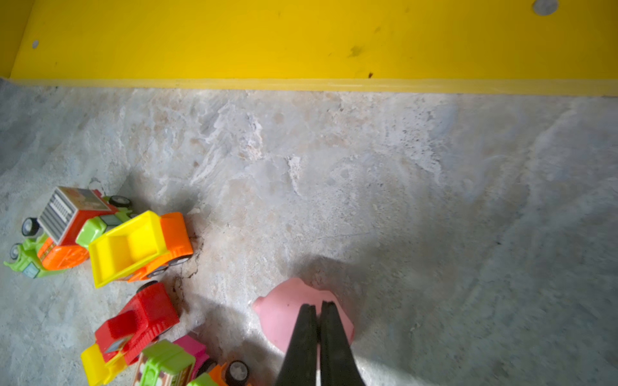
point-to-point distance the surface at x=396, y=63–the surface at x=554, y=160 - 0.088 metres
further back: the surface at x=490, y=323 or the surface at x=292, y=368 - the surface at x=490, y=323
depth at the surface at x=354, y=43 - 0.125 metres
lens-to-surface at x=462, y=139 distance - 0.114 metres
